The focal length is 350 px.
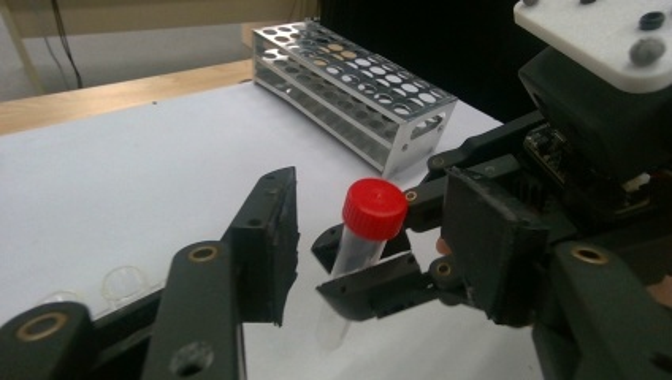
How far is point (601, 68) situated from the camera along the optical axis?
9.1 cm

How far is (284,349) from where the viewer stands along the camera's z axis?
0.224 meters

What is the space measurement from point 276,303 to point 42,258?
0.823ft

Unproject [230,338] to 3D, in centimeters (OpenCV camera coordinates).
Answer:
(-1.6, 2.2, 5.2)

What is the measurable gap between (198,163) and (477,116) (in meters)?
0.399

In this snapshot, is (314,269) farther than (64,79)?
No

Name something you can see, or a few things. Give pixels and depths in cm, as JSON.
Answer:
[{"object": "tube", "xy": [374, 208], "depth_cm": 11.2}]

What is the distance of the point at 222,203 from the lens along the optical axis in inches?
12.05

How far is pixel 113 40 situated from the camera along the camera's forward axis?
6.592ft

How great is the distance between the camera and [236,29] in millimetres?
2460

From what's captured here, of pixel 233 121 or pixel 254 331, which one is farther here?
pixel 233 121

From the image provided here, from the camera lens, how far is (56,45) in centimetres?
122.9

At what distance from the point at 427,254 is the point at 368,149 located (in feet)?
0.427

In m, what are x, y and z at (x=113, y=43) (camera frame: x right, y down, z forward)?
(-1.288, -0.850, 1.976)

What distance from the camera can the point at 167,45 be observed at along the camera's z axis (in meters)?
2.087

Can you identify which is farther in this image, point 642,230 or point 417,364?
point 417,364

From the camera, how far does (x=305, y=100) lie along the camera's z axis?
42.3cm

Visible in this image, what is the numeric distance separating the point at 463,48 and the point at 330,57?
0.841 m
